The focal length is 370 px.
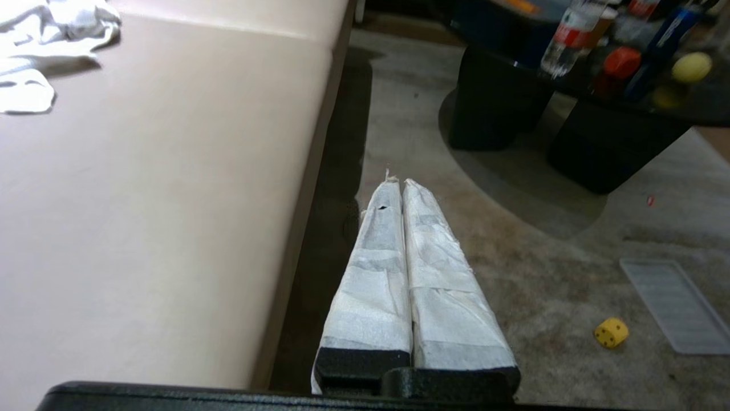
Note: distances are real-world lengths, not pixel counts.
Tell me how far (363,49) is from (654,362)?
5.373ft

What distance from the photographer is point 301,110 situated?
1.883 feet

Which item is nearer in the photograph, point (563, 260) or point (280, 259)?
point (280, 259)

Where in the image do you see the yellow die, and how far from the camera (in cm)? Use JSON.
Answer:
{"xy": [610, 332], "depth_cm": 83.1}

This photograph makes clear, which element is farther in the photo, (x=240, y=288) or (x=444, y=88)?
(x=444, y=88)

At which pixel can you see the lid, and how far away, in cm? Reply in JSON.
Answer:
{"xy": [669, 302], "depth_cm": 97.1}

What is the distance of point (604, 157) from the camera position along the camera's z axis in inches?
46.10

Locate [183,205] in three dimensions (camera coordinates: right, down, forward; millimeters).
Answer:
(-197, -8, 398)

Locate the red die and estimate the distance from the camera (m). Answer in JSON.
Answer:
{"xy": [621, 61], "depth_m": 0.816}

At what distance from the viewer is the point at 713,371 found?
85.3cm

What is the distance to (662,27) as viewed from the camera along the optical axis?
962mm

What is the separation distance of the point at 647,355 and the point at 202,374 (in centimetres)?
99.3

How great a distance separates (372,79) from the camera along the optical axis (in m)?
1.596

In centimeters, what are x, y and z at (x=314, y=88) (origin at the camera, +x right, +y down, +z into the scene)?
(-8.7, -21.3, 63.2)

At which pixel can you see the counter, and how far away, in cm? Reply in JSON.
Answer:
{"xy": [702, 108], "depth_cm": 79.5}

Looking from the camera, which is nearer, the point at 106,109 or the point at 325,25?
the point at 106,109

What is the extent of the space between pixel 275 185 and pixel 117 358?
23.5 centimetres

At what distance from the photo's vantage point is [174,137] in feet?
1.533

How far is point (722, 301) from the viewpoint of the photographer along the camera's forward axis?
1006mm

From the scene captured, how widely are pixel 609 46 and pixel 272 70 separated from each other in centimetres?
92.5

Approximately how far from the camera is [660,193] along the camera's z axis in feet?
4.344
